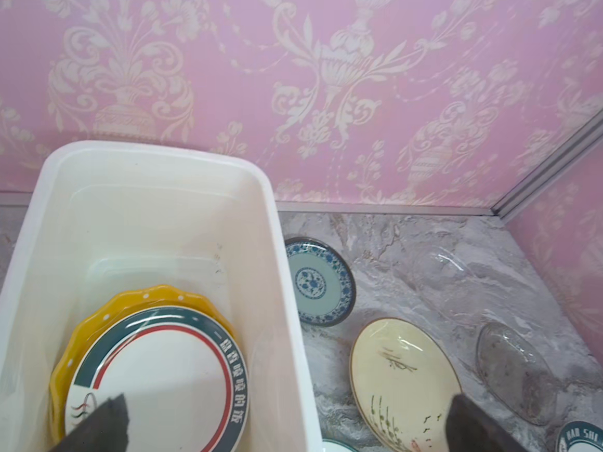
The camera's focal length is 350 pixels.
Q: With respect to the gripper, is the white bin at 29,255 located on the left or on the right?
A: Left!
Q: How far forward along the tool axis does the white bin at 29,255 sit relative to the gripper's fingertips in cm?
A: 17.9 cm.
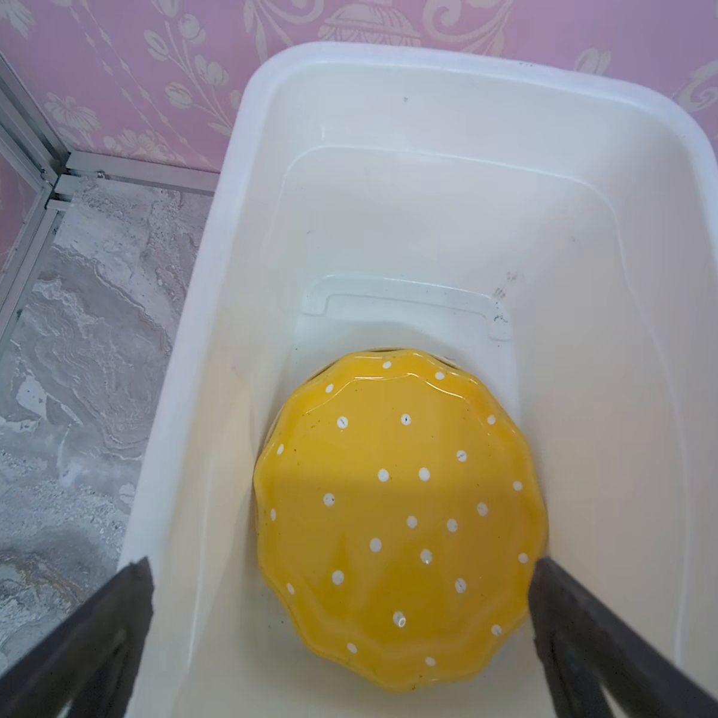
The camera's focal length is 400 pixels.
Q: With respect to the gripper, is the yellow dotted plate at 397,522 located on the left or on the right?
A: Right!
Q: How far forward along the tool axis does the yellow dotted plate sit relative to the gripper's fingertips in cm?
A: 10.2 cm.
